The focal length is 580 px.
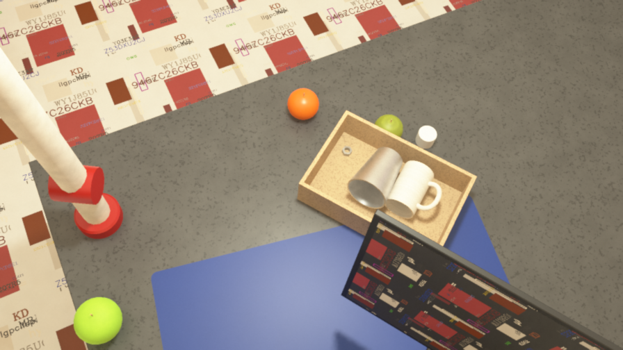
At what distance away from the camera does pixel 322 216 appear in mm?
1201

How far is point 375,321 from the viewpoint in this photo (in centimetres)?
111.0

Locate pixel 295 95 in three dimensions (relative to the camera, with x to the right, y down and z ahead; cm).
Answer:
(-3.4, -17.1, 125.8)

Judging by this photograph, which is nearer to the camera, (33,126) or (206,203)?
(33,126)

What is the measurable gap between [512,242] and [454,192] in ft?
0.513

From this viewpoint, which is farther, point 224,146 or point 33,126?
point 224,146

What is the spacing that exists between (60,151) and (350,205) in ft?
1.880

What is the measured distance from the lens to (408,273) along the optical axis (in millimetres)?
758

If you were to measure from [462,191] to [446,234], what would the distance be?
153 mm

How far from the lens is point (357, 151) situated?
127.0 centimetres

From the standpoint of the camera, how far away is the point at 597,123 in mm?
1346

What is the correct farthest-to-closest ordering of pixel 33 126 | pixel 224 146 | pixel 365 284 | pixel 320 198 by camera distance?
pixel 224 146, pixel 320 198, pixel 365 284, pixel 33 126

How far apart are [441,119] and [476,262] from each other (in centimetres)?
33.9

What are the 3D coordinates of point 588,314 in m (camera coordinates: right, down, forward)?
(0.543, 0.273, 1.144)

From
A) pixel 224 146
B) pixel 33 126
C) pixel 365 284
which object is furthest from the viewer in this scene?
pixel 224 146

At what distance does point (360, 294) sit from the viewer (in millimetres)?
936

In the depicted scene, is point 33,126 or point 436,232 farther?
point 436,232

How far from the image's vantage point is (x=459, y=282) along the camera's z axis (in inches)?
27.45

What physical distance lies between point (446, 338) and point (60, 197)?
2.226ft

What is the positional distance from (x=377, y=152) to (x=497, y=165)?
28.8 centimetres

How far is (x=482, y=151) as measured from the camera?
4.248ft

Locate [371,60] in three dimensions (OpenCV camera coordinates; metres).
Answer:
(0.143, -0.272, 1.387)

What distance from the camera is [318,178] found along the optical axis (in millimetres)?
1235
